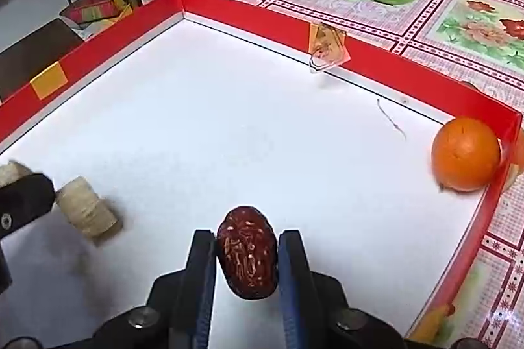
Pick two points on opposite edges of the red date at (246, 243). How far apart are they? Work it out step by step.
Physical size ≈ 2.9 cm
Opposite edges: (244, 205), (250, 300)
Apparent size = √((250 − 244)² + (300 − 205)²) = 95 px
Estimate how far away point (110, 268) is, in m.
0.159
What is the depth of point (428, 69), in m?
0.180
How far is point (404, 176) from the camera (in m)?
0.170
